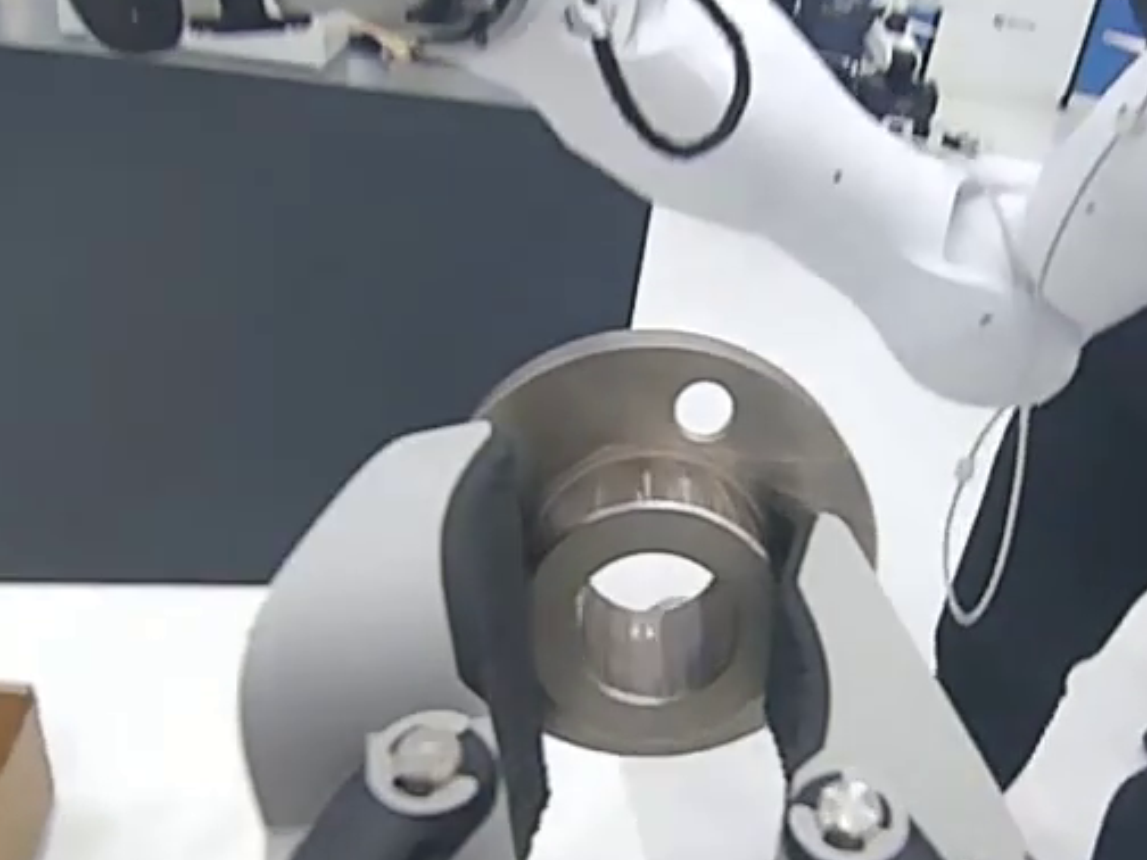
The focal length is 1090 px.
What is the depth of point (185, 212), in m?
1.063
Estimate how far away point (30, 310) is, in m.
1.091
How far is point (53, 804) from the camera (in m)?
0.494
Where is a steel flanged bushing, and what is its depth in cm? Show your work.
Location: (679, 469)
Edges: (651, 334), (734, 737)
Size in pixels = √((734 − 651)² + (737 − 334)²) = 411 px
True size ≈ 5.3 cm
Distance from the camera = focal length × true size / size in pixels = 1090 × 5.3 / 411 = 14.1 cm
